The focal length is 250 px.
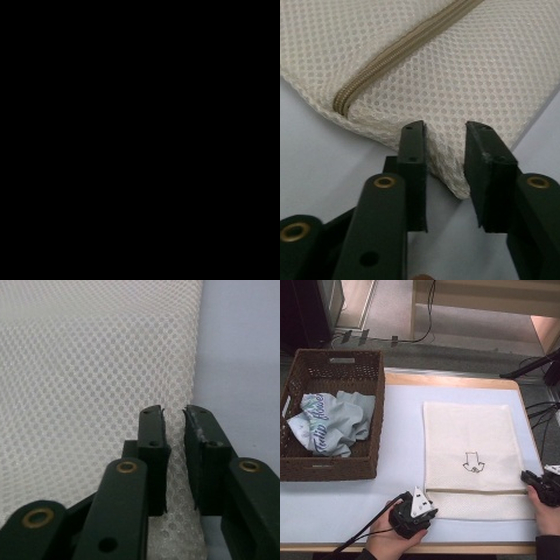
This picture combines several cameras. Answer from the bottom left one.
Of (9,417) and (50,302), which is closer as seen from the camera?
(9,417)

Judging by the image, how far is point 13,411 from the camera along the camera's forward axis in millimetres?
130

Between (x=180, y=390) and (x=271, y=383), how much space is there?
5.1cm

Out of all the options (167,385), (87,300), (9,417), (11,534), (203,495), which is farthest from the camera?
(87,300)

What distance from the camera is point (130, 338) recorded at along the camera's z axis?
13.1cm

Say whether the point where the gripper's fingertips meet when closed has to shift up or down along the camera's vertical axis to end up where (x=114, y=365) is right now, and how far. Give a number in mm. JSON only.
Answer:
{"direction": "up", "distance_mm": 33}

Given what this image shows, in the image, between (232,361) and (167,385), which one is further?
(232,361)

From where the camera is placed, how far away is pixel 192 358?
13.0 centimetres

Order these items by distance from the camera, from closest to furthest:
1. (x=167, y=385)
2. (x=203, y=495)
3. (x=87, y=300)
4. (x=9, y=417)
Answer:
1. (x=203, y=495)
2. (x=167, y=385)
3. (x=9, y=417)
4. (x=87, y=300)

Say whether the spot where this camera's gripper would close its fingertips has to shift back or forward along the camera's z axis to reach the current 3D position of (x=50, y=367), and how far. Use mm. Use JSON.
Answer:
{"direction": "forward", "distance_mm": 23}

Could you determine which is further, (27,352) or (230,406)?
(27,352)

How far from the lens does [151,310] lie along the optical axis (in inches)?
5.93

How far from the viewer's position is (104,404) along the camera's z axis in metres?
0.117

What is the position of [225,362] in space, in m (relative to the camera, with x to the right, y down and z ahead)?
(0.045, -0.030, 0.130)

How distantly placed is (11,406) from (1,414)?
0.010m

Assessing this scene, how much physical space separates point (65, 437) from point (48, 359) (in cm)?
5.0

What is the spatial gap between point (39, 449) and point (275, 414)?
10.7cm

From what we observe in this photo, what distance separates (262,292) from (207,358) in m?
0.064

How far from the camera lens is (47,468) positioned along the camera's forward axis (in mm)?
107

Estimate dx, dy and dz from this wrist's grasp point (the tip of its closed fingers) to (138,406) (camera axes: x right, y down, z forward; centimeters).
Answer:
(-1.8, -1.2, 0.1)

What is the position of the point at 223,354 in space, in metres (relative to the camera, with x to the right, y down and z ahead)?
(0.045, -0.036, 0.133)

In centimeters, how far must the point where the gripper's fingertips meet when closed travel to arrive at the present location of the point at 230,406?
2.9

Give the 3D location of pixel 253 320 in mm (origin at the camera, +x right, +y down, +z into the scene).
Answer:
(66, -58, 141)

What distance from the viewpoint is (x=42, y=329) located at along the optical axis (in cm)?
15.6

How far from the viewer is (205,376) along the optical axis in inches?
5.06

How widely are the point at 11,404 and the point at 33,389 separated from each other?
0.052 ft

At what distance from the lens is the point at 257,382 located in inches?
4.77
